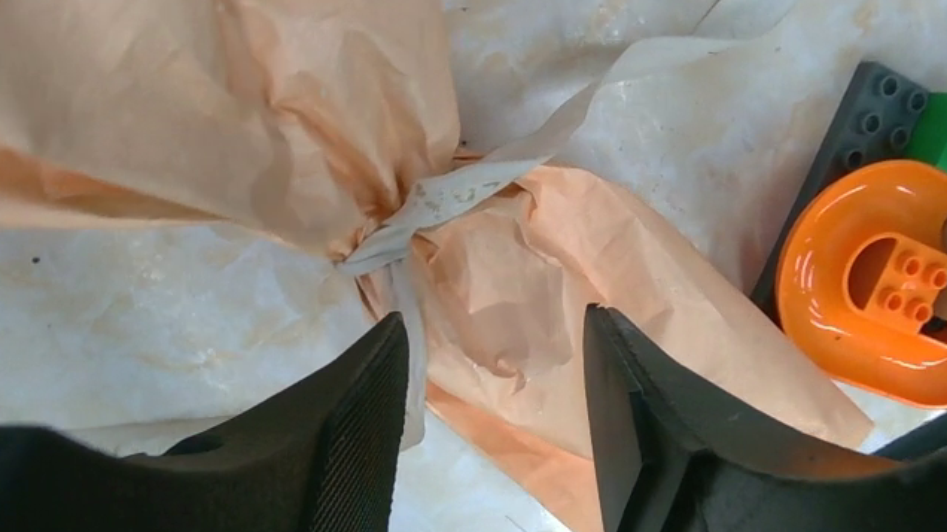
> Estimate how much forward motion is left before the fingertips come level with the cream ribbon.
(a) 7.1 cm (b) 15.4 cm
(b) 15.4 cm
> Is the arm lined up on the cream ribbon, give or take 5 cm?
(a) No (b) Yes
(a) No
